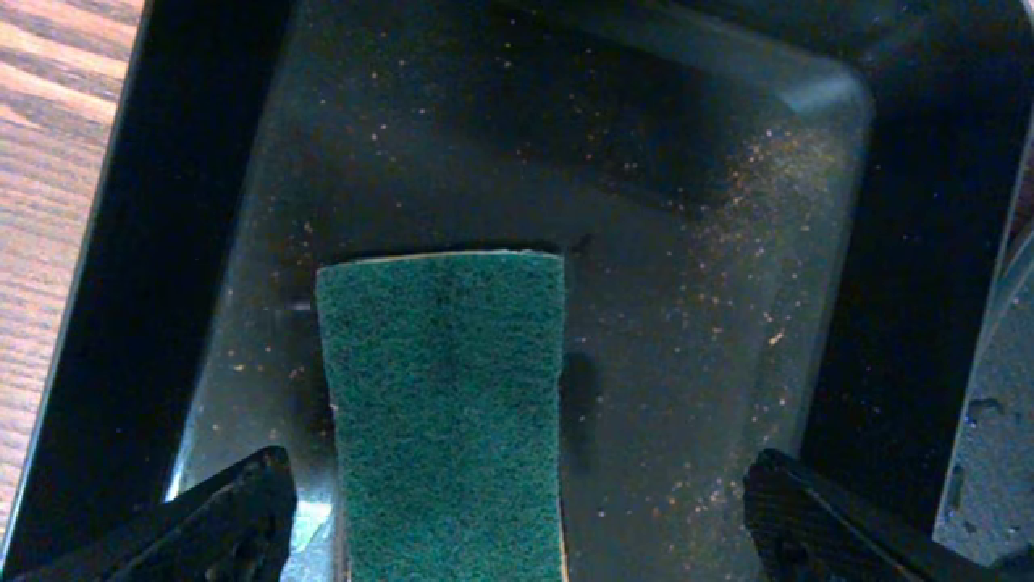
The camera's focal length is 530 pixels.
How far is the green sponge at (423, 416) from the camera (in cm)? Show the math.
Physical span: about 5.5 cm
Edge pixels: (335, 416), (558, 416)
Span in pixels = 558 - 335 = 223 px
Depth = focal length * physical span / span in pixels = 530 * 5.5 / 223 = 13.1 cm
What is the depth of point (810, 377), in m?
0.159
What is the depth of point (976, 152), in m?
0.130
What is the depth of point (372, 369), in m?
0.127
